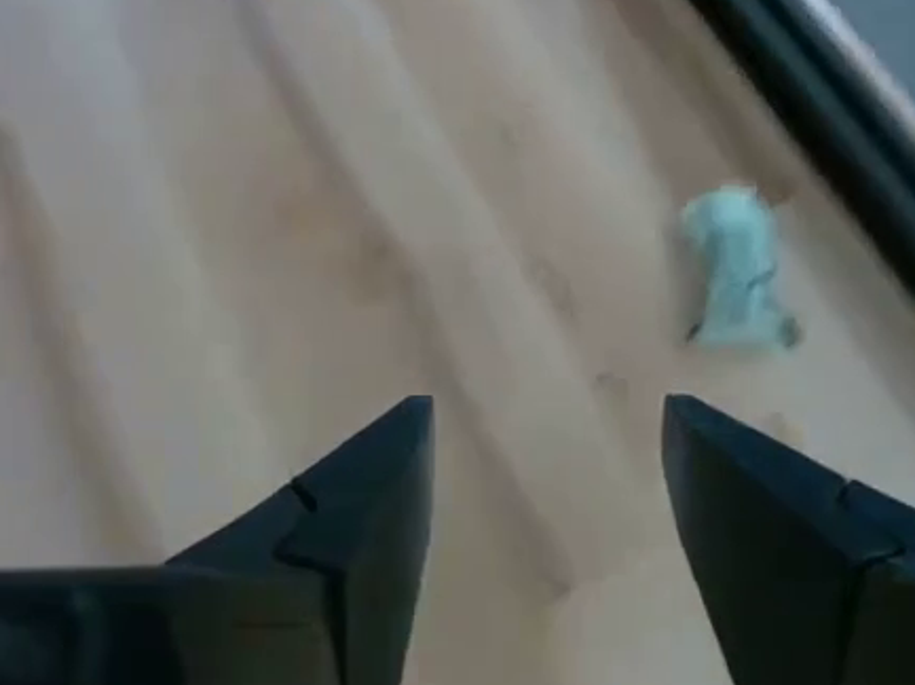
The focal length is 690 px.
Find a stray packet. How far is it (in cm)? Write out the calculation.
Pixel: (740, 297)
Edge pixels: (732, 184), (744, 346)
Size in the image = sqrt((744 - 732)^2 + (346 - 184)^2) = 162 px
Physical size ≈ 4.9 cm
Distance = focal length * physical size / size in the image = 690 * 4.9 / 162 = 20.9 cm
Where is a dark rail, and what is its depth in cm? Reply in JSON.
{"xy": [884, 132], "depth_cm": 20.3}
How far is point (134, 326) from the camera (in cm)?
21.2
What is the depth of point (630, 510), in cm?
18.8
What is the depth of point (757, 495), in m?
0.08
